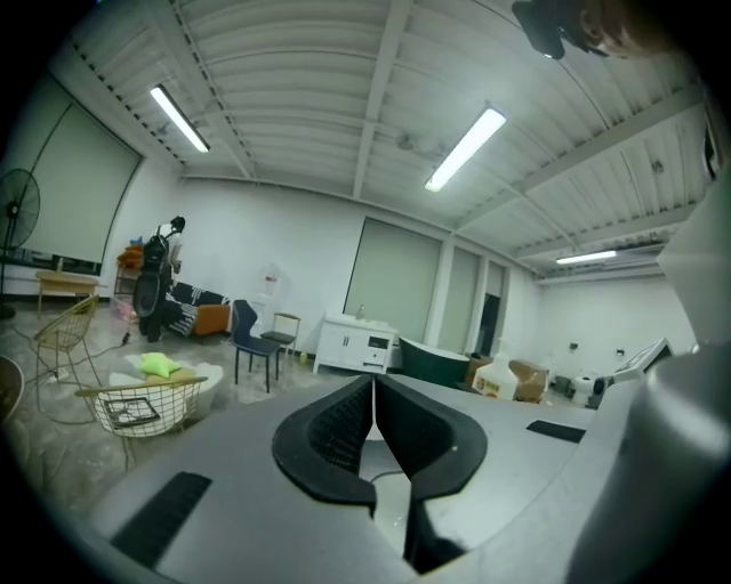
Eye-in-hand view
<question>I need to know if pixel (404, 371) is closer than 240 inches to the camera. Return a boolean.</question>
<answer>true</answer>
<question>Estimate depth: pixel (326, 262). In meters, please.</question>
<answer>2.784 meters</answer>
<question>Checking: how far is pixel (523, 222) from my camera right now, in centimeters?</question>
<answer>237.2 centimeters</answer>
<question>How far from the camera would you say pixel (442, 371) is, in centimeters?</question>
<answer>237.3 centimeters</answer>
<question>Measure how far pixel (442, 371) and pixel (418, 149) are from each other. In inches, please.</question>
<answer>117.3 inches</answer>
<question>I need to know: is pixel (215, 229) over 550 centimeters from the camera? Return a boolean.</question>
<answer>false</answer>
